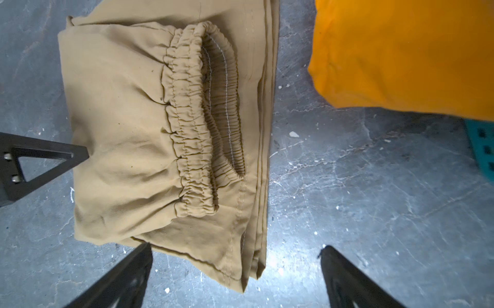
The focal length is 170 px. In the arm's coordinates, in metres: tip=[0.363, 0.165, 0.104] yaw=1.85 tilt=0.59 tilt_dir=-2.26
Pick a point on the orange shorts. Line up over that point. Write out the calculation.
Orange shorts: at (401, 53)
Spot straight below the gripper: (266, 206)
Error right in the picture ≈ 0.083 m
Error up in the picture ≈ 0.099 m
Picture right, in the arm's axes = (cos(yaw), sin(yaw)) = (cos(1.85), sin(1.85)) = (-0.276, 0.961)
Picture up, in the arm's axes = (-sin(yaw), cos(yaw)) = (-0.961, -0.276)
Move = error right * picture right + error up * picture up = 0.083 * (-0.276, 0.961) + 0.099 * (-0.961, -0.276) = (-0.118, 0.052) m
Target = tip + move = (0.363, 0.165) + (-0.118, 0.052) = (0.245, 0.217) m
Length of the move = sqrt((-0.118)^2 + 0.052^2) = 0.129 m
Lined up before moving (within 0.02 m)? 0.129 >= 0.02, so no
